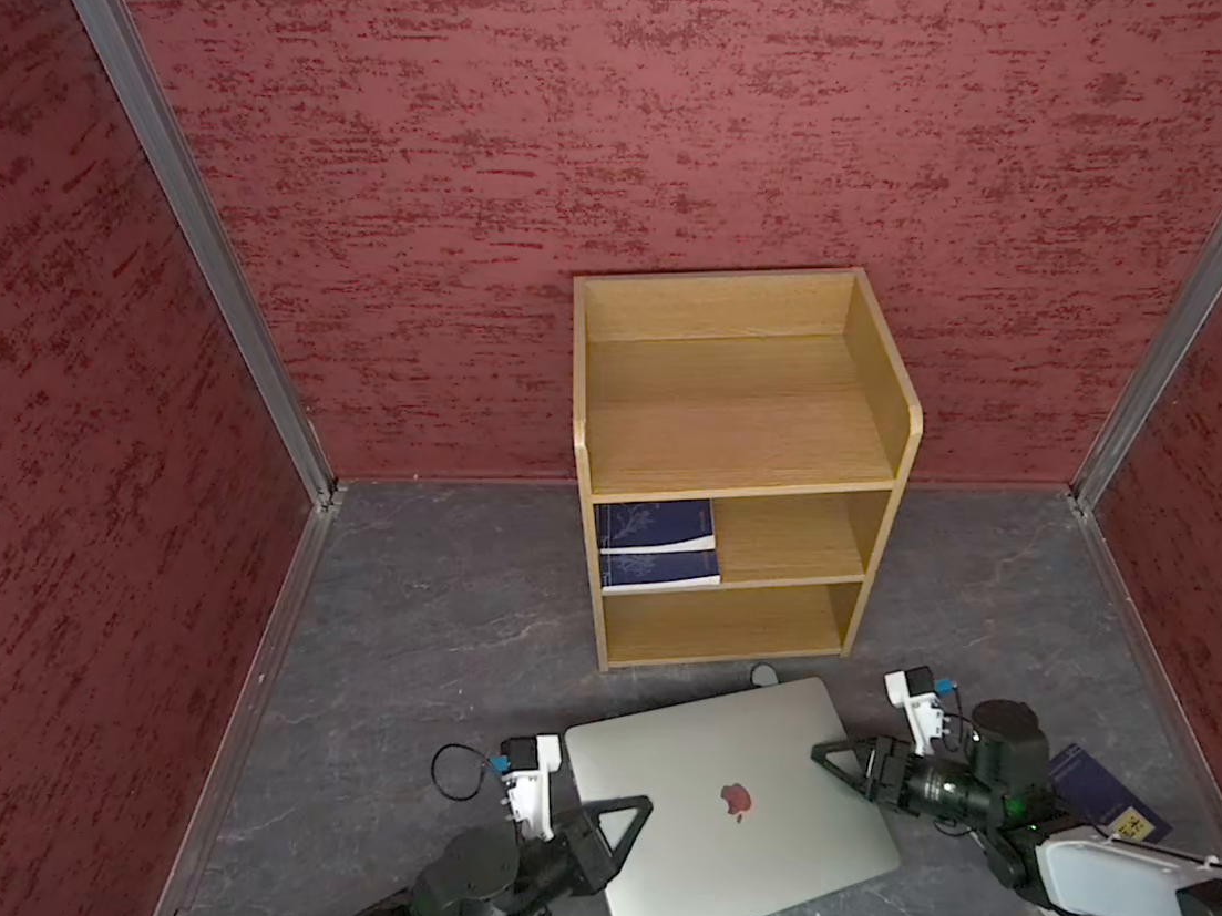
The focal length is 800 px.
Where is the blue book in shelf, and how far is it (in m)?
(642, 545), 0.903 m
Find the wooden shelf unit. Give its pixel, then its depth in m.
(745, 439), 0.828 m
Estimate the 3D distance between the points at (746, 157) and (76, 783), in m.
0.927
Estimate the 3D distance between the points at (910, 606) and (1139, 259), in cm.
51.0
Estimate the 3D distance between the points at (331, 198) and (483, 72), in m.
0.243
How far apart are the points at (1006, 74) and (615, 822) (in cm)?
83.6
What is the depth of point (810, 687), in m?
0.894
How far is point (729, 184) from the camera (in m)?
0.904
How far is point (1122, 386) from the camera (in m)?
1.127
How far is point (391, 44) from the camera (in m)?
0.798
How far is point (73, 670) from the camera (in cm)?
75.7
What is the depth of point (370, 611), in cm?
108.2
